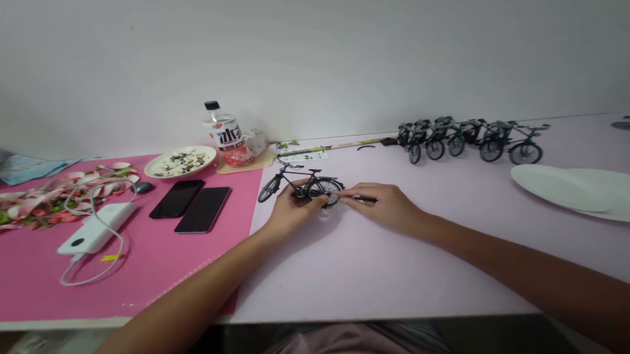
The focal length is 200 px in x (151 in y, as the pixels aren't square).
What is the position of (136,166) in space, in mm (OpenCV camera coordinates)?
(-615, -48, 650)

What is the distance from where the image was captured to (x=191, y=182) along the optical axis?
0.52 metres

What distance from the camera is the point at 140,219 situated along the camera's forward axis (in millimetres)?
428

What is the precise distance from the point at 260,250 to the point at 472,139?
25.14 inches

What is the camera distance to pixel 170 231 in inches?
15.55

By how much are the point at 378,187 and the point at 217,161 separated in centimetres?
51.6

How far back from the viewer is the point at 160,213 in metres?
0.43

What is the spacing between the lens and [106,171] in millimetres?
641

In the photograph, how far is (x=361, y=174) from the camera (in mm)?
511

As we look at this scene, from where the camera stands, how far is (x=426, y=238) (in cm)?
30.8

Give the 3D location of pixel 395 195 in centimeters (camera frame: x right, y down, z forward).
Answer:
(12.4, 3.9, 31.8)

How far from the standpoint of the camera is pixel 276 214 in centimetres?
31.9

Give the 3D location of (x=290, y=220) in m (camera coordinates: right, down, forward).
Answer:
(-0.039, 0.091, 0.306)

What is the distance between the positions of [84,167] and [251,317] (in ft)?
3.02

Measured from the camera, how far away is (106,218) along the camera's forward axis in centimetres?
39.6

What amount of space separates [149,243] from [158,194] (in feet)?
0.69
